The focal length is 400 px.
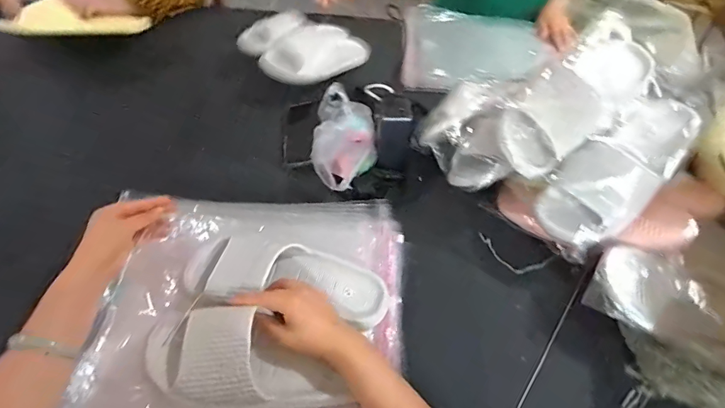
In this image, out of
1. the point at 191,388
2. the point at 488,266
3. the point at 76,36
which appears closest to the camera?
the point at 191,388

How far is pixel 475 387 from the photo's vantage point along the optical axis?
0.52 meters

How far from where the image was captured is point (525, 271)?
0.62 meters

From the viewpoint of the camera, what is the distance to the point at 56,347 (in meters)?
0.43

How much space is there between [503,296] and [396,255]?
6.72 inches

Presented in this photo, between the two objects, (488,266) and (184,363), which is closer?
(184,363)

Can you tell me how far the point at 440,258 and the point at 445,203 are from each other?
0.10m

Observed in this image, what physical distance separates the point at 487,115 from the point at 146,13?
825 mm

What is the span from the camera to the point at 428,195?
68.8cm

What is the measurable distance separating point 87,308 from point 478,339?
0.50 meters

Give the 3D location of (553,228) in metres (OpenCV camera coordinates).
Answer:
(0.264, 0.034, 0.557)

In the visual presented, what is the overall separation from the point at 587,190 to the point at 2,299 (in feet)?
3.71

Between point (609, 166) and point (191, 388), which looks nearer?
point (191, 388)

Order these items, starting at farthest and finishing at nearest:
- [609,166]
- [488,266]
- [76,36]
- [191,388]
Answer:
[76,36] > [488,266] > [609,166] > [191,388]

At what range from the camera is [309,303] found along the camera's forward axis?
0.48m

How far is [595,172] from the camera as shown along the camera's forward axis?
20.98 inches

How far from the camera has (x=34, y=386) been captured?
1.339 ft

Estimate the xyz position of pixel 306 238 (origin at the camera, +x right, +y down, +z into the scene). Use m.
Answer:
(-0.085, 0.051, 0.605)

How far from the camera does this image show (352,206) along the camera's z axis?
645 millimetres

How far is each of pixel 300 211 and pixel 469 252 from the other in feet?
0.91

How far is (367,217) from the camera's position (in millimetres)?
625

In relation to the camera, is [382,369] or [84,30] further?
[84,30]

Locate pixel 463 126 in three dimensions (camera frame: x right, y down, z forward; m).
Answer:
(0.163, -0.125, 0.649)
